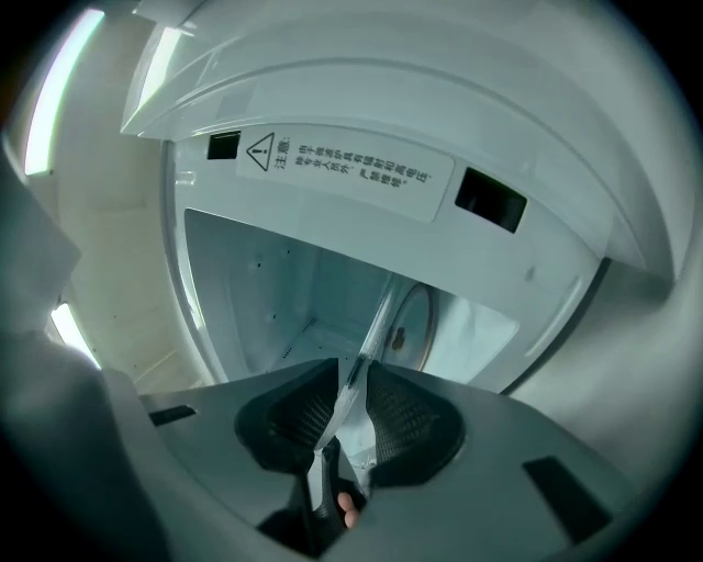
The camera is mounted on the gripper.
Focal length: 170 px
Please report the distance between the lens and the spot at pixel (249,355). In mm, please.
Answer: 195 mm
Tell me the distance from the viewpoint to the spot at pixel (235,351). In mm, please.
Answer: 157 mm
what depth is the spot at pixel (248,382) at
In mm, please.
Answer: 62 mm
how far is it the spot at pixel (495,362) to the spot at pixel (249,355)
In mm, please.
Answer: 256 mm
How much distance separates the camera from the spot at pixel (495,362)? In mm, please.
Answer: 54 mm
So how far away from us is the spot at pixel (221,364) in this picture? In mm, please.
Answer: 133 mm
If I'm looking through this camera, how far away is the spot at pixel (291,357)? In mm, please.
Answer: 314 mm
